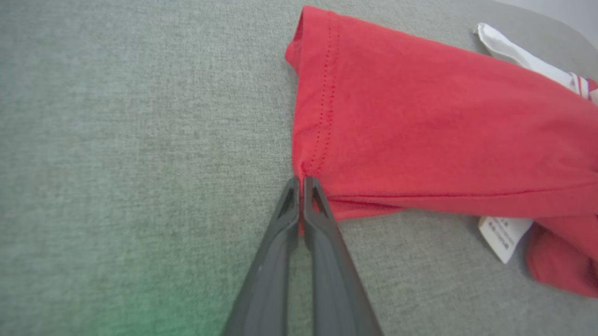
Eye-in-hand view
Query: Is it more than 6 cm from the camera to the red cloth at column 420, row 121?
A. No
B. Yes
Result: B. Yes
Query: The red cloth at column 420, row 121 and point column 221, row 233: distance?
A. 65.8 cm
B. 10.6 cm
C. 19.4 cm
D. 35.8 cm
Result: B. 10.6 cm
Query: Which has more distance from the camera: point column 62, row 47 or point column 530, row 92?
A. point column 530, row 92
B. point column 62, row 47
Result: A. point column 530, row 92
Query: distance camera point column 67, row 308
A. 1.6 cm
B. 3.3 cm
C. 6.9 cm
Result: C. 6.9 cm
